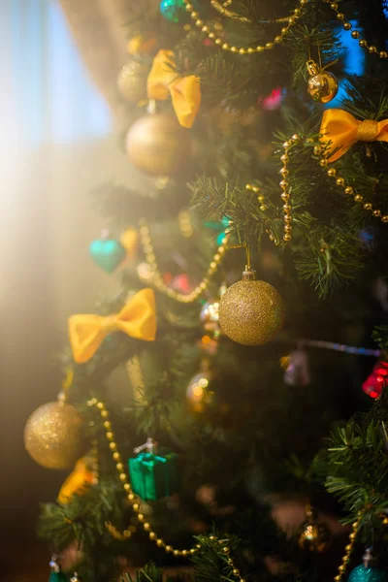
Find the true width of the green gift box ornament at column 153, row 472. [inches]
1.9 inches
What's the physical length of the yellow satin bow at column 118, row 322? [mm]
91 millimetres
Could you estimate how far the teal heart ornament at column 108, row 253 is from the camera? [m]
0.763 metres
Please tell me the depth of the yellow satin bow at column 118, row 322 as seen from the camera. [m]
0.660 metres
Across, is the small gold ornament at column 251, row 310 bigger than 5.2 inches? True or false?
false
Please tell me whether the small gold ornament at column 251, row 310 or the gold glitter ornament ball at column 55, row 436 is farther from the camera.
the gold glitter ornament ball
